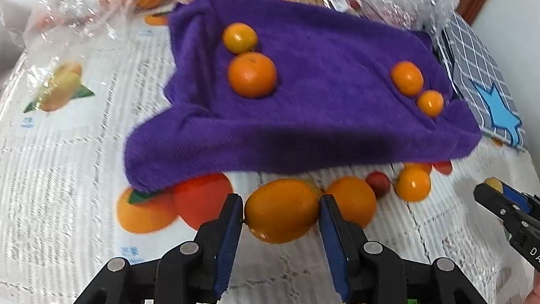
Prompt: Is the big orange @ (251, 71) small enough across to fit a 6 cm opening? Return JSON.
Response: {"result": true}

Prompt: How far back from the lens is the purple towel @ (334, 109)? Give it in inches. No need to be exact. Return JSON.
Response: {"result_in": 9}

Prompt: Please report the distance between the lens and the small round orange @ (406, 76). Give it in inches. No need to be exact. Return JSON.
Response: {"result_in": 10}

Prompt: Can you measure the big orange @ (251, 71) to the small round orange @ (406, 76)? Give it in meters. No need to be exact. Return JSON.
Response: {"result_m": 0.18}

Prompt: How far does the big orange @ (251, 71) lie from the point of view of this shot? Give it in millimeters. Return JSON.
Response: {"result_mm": 200}

